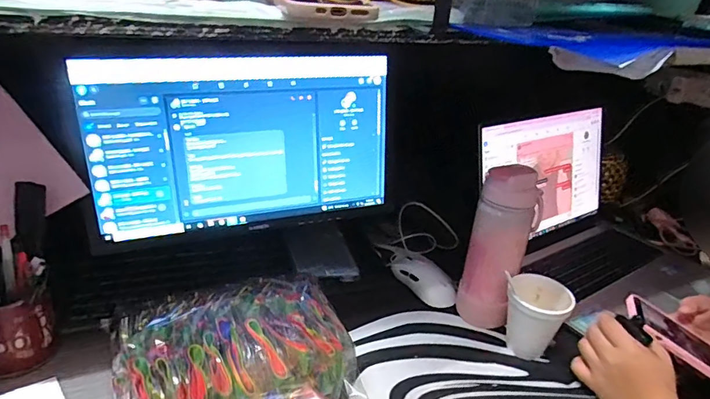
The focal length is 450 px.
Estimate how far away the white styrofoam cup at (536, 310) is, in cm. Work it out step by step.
Edges: (531, 273), (531, 360)
Physical size ≈ 11.2 cm
Size in pixels = 360 − 273 = 87 px
Depth = focal length × physical size / size in pixels = 450 × 11.2 / 87 = 57.9 cm
